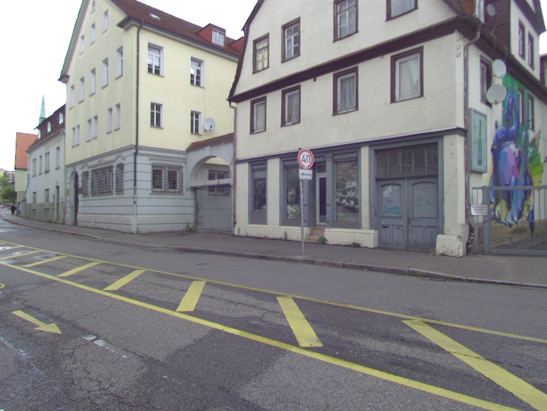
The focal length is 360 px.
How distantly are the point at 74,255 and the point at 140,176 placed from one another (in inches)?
335

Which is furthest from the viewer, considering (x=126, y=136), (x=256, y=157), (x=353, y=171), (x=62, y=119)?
(x=62, y=119)

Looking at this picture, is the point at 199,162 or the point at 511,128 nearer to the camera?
the point at 511,128

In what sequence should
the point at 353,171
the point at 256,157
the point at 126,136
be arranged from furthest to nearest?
1. the point at 126,136
2. the point at 256,157
3. the point at 353,171

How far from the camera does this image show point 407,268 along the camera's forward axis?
903 centimetres

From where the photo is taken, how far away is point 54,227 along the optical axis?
25635 millimetres

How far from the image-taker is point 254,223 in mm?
16686

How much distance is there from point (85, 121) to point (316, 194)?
57.1 ft

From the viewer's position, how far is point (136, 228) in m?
18.6

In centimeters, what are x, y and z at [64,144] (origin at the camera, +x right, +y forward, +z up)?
(-1614, 2700, 460)

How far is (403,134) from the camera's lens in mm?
11835

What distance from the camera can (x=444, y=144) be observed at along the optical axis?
11080 millimetres

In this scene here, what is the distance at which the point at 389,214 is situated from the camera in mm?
12490

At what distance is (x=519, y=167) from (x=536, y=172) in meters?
2.57

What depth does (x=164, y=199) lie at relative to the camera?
19835 mm

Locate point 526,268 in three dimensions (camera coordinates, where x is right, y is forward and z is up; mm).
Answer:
(6110, 9125, -1469)

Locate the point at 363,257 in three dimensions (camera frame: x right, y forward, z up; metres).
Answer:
(2.57, 10.64, -1.47)

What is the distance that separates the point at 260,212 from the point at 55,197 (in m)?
21.4

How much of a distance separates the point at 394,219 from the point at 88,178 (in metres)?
20.6

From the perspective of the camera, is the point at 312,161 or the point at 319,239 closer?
the point at 312,161

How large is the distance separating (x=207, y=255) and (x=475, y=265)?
7.60 metres

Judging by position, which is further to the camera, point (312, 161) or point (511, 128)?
point (511, 128)

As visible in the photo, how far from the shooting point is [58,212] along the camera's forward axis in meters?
28.0
